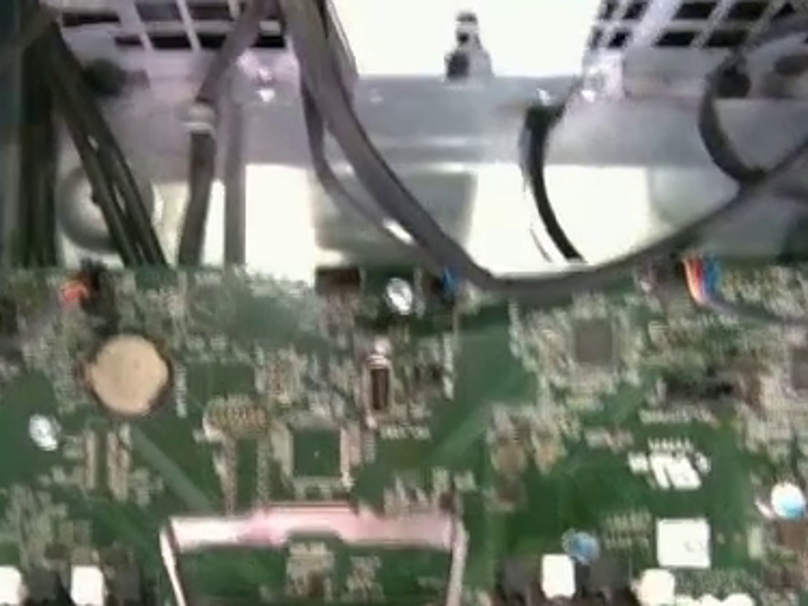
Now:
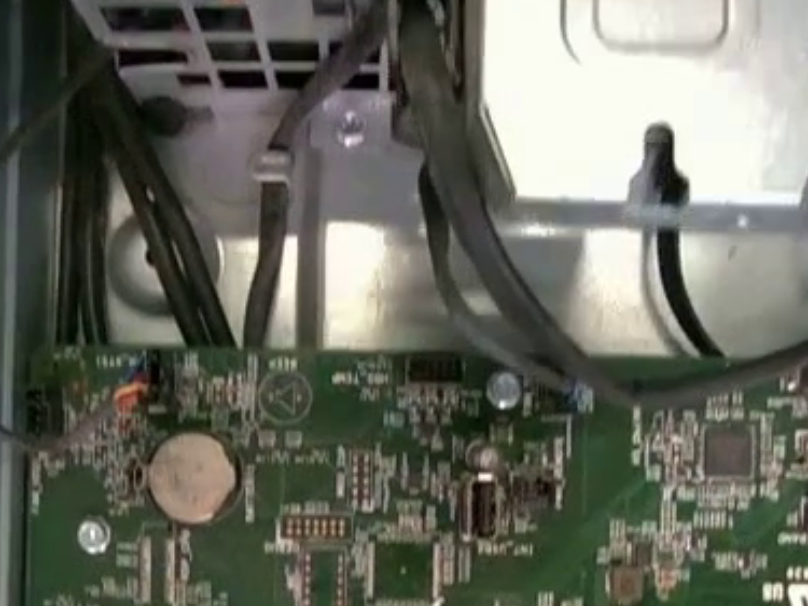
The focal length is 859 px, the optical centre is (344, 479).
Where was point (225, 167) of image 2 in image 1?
[159, 122]
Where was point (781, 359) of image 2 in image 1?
[634, 259]
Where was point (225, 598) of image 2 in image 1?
[160, 482]
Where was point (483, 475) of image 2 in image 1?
[379, 360]
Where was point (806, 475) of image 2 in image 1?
[664, 362]
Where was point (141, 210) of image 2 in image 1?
[85, 156]
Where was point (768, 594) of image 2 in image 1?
[634, 465]
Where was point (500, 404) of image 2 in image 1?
[397, 308]
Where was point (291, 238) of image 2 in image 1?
[218, 181]
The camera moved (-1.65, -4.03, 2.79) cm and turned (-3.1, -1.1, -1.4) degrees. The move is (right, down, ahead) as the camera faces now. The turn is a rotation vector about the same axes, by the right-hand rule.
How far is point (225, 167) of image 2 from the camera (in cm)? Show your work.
Match in image 1: (159, 122)
Lens distortion: small
Corrected for the turn = (159, 122) rotated by (3.1, 1.1, 1.4) degrees = (181, 63)
Parallax in y = 63 - 167 = -104 px
Pixels from centre = 63 - 479 = -416 px
Depth = (focal length * move down - pixels from centre * move ahead) / parallax = (859 * (-4.03) - (-416) * 2.79) / (-104) = (-3461.77 - (-1160.64)) / (-104) = -2301.13 / (-104) = 22.1 cm
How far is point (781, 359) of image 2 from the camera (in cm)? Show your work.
Match in image 1: (634, 259)
Lens distortion: small
Corrected for the turn = (634, 259) rotated by (3.1, 1.1, 1.4) degrees = (663, 215)
Parallax in y = 215 - 359 = -144 px
Pixels from centre = 215 - 479 = -264 px
Depth = (focal length * move down - pixels from centre * move ahead) / parallax = (859 * (-4.03) - (-264) * 2.79) / (-144) = (-3461.77 - (-736.56)) / (-144) = -2725.21 / (-144) = 18.9 cm
